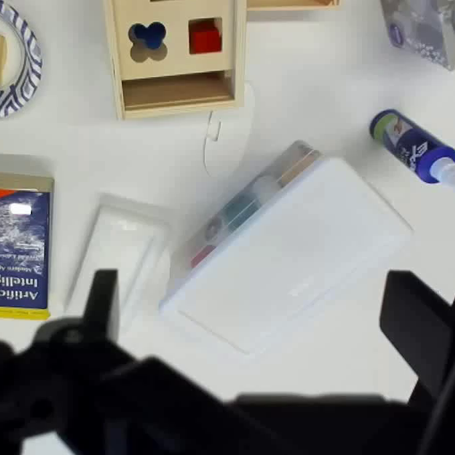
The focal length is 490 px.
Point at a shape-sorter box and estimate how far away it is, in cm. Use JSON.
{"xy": [193, 67], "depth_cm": 51.7}
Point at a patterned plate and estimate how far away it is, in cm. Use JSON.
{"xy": [31, 55], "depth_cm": 59.6}
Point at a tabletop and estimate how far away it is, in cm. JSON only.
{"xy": [89, 146], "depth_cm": 70.0}
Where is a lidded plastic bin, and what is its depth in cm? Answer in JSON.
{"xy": [286, 257], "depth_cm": 63.4}
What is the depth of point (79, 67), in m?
0.639
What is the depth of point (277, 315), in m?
0.681
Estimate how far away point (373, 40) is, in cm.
64.5
